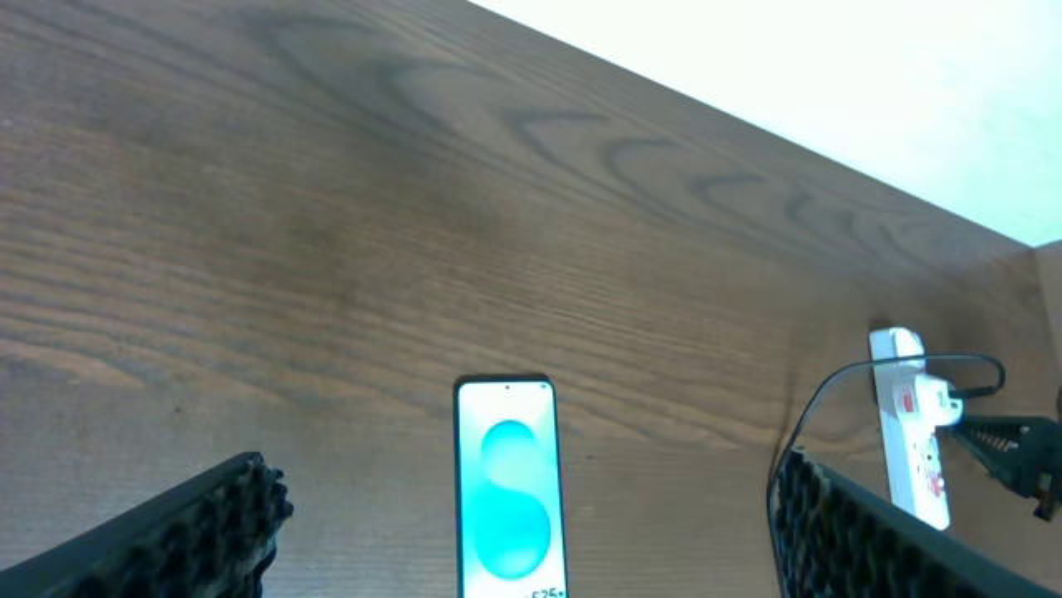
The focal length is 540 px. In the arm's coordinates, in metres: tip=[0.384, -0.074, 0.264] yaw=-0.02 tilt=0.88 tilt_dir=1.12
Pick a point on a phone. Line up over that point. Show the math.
Phone: at (506, 442)
Going straight down, the gripper lands at: (330, 479)
Gap right in the image ≈ 0.111 m
Gap up in the image ≈ 0.026 m
Image right, in the arm's axes = (cos(yaw), sin(yaw)) = (cos(-0.02), sin(-0.02)) = (1.000, -0.020)
Image up, in the arm's axes = (-sin(yaw), cos(yaw)) = (0.020, 1.000)
Move = gap right × image right + gap up × image up = 0.111 × (1.000, -0.020) + 0.026 × (0.020, 1.000) = (0.112, 0.024) m
New position = tip + move = (0.384, -0.074) + (0.112, 0.024) = (0.496, -0.050) m
Length of the move = √(0.112² + 0.024²) = 0.115 m
Lined up already (within 0.02 m)? 0.115 ≥ 0.02, so no
